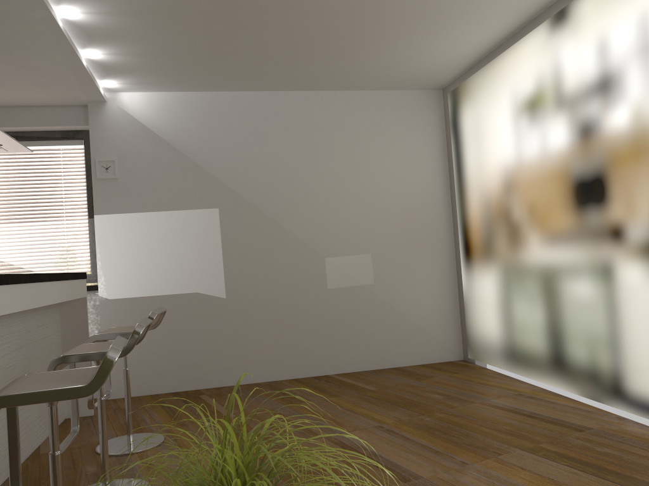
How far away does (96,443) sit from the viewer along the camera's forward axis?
3672 millimetres

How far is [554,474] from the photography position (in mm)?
2661

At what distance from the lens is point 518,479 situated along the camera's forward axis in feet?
8.63

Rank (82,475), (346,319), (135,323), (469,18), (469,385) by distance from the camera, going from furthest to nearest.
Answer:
1. (346,319)
2. (135,323)
3. (469,385)
4. (469,18)
5. (82,475)

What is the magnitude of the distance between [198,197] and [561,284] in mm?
3186

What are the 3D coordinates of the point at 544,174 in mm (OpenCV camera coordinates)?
(1593, -494, 4078)

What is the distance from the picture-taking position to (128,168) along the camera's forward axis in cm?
510

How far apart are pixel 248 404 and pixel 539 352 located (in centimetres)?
229

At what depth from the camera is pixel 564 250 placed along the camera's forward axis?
3901 mm

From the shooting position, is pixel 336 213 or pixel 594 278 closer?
pixel 594 278

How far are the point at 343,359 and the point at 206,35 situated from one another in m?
3.13

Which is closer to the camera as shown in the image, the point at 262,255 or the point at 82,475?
the point at 82,475

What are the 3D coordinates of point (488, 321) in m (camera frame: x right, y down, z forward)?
(1.47, 0.71, 5.05)

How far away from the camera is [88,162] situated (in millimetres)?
5281

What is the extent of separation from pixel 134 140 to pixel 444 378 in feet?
11.4

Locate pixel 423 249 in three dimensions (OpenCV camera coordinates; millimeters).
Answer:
(985, 60, 5617)

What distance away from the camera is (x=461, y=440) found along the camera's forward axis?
3235 mm

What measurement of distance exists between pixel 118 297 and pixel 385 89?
3225 millimetres

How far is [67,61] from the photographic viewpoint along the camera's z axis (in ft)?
13.4

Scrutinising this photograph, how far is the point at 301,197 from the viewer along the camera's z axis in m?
5.40

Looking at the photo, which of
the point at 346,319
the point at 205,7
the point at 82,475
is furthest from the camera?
the point at 346,319

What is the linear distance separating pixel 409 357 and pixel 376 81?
269cm
